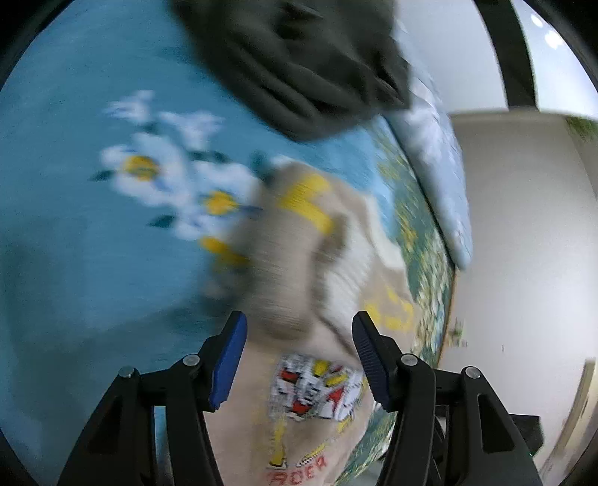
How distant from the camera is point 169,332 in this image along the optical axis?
0.131m

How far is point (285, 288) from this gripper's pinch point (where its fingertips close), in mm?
20

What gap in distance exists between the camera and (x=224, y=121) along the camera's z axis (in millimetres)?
151

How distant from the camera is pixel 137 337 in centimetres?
11.6

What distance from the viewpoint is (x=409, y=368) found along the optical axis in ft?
0.225

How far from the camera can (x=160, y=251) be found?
0.128m

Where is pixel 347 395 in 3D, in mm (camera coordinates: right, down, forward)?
(64, 179, 254)

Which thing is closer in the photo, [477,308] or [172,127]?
[172,127]

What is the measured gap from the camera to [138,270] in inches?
4.64

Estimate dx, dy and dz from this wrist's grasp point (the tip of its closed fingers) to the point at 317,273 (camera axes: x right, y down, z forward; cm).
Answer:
(1.3, -2.4, 2.6)

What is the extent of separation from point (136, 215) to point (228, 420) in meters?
0.168

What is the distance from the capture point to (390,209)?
1.143ft

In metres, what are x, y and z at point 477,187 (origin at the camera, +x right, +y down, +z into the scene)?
(1.715, -0.673, 1.605)

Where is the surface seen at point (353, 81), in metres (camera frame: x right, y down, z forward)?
(0.052, -0.164, 0.162)

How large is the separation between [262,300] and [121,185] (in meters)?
0.116

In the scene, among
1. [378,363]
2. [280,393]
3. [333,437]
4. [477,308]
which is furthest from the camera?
[477,308]

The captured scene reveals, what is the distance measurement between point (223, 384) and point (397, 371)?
6.5 cm

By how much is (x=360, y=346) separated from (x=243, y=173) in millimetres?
147

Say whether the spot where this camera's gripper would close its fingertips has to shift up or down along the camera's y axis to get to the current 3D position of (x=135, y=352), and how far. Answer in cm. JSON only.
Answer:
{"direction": "down", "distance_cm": 2.8}

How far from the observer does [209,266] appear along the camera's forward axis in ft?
0.499

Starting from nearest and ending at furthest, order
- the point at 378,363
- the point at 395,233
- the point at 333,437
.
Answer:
1. the point at 378,363
2. the point at 333,437
3. the point at 395,233

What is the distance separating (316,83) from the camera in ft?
0.496

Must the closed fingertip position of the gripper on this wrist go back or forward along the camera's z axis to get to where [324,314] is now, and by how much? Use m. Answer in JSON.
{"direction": "forward", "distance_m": 0.030}

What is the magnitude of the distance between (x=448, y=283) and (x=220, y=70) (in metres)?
0.967

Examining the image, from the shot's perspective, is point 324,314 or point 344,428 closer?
point 324,314

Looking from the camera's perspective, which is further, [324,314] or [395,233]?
[395,233]

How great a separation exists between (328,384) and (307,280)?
0.148 meters
